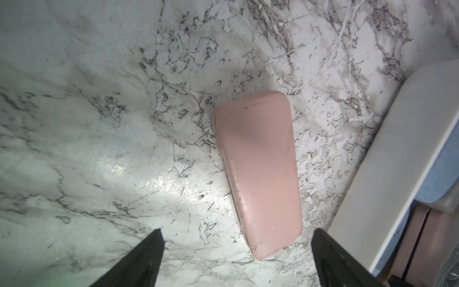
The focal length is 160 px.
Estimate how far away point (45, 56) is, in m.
0.102
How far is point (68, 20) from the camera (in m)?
0.101
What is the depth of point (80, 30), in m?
0.104
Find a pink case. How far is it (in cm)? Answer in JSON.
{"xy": [252, 121], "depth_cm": 12.9}
